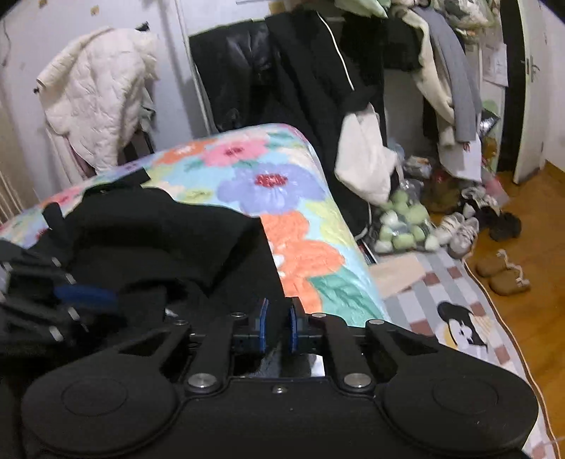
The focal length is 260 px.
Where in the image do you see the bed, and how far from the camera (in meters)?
(268,184), 0.357 meters

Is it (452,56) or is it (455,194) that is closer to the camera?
(452,56)

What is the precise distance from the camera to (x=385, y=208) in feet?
3.233

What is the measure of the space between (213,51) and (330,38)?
421mm

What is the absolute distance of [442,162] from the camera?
1.093 m

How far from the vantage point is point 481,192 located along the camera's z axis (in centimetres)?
110.8

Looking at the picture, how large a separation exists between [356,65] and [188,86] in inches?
30.15

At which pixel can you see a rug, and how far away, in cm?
(458, 318), 69.9 cm

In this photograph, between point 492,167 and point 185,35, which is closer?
point 185,35

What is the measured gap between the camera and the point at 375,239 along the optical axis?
97.7 centimetres

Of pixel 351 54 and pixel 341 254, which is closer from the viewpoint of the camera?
pixel 341 254

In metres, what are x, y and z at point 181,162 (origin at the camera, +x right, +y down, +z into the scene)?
(-0.213, -0.181, 0.526)

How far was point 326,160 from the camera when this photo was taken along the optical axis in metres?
0.845

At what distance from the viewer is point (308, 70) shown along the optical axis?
2.456 ft

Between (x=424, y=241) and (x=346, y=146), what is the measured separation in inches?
19.73

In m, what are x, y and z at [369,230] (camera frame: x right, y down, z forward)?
(0.343, -0.060, 0.952)

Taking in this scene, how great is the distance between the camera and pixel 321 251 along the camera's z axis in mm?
233

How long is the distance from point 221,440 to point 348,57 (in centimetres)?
103.8

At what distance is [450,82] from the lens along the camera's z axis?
30.85 inches
